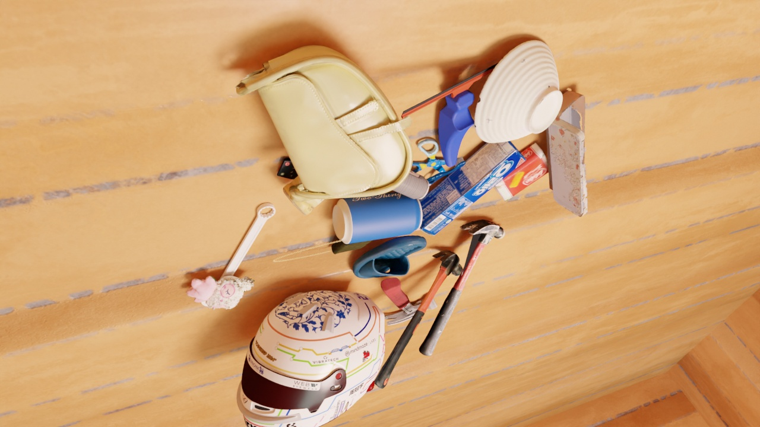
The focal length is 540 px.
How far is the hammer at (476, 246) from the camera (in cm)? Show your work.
Opposite edges: (496, 224), (419, 351)
Physical size parallel to the image plane ≈ 32.2 cm
Apparent size = sqrt((496 - 419)^2 + (351 - 224)^2) = 149 px
Distance = focal length * physical size / apparent size = 540 * 32.2 / 149 = 116.7 cm
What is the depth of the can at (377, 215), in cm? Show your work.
Opposite edges: (332, 223), (422, 212)
Physical size parallel to the image plane ≈ 16.0 cm
Apparent size = sqrt((422 - 332)^2 + (223 - 212)^2) = 91 px
Distance = focal length * physical size / apparent size = 540 * 16.0 / 91 = 94.9 cm
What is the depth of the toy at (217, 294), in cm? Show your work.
Opposite edges: (191, 285), (254, 285)
Physical size parallel to the image plane ≈ 11.3 cm
Apparent size = 254 - 191 = 63 px
Distance = focal length * physical size / apparent size = 540 * 11.3 / 63 = 96.9 cm
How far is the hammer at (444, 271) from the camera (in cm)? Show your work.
Opposite edges: (448, 251), (384, 387)
Physical size parallel to the image plane ≈ 32.4 cm
Apparent size = sqrt((448 - 384)^2 + (387 - 251)^2) = 150 px
Distance = focal length * physical size / apparent size = 540 * 32.4 / 150 = 116.6 cm
